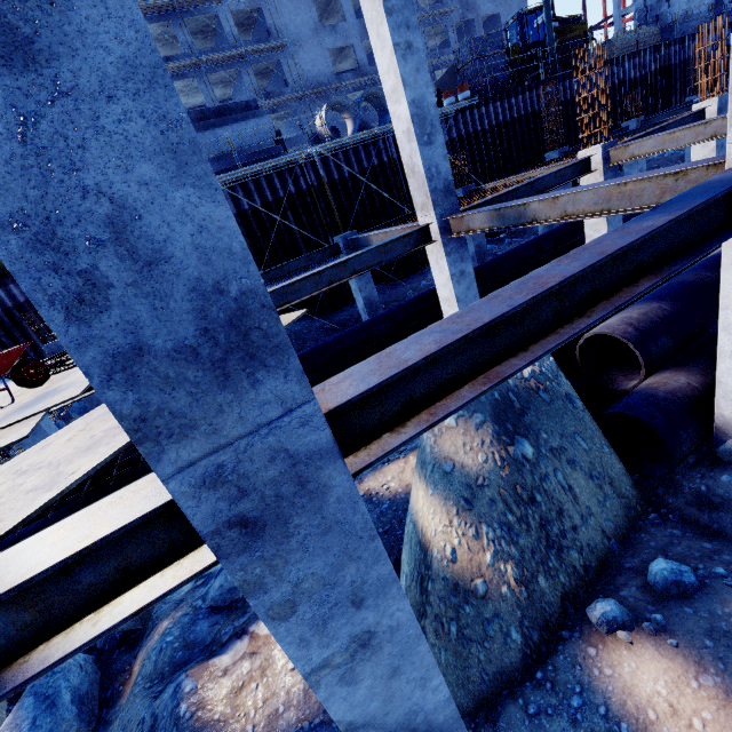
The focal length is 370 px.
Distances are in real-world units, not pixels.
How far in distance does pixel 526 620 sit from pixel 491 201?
7572 mm

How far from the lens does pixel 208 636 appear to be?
543cm

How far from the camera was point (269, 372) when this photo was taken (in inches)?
52.6

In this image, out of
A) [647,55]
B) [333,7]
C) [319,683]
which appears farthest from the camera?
[333,7]

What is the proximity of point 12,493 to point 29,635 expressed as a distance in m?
0.84

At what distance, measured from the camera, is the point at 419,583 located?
4215mm

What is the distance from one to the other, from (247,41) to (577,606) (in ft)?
146

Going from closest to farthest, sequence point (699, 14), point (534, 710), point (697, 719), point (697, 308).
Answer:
point (697, 719)
point (534, 710)
point (697, 308)
point (699, 14)

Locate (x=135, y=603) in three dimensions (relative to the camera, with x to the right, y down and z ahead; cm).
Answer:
(-93, 96, 148)

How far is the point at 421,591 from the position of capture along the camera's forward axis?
4.13 metres

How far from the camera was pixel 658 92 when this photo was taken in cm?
2264

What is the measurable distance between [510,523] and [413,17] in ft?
25.8

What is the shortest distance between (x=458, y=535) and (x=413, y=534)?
2.70ft

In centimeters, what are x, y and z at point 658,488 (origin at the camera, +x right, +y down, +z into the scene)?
(388, 163, 486)

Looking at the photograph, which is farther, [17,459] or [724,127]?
[724,127]

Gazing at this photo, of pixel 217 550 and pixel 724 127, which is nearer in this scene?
pixel 217 550

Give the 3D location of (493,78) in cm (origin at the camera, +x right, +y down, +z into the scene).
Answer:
(642, -1449, 1844)

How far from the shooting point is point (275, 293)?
6.43m

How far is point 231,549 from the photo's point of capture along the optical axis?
1.43 meters

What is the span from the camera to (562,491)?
14.0ft

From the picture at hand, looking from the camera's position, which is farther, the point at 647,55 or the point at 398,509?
the point at 647,55

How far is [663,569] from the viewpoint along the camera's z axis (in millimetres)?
3787

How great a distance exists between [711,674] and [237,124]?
2062 centimetres
